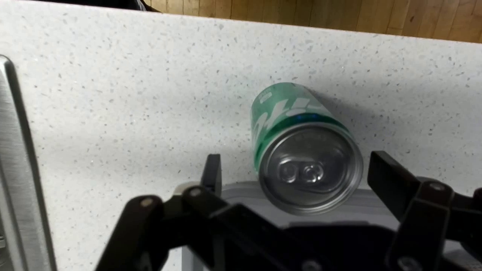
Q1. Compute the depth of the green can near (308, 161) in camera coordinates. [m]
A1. It's about 0.139 meters away.

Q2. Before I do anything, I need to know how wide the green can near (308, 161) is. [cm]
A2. Close to 4.9 centimeters.

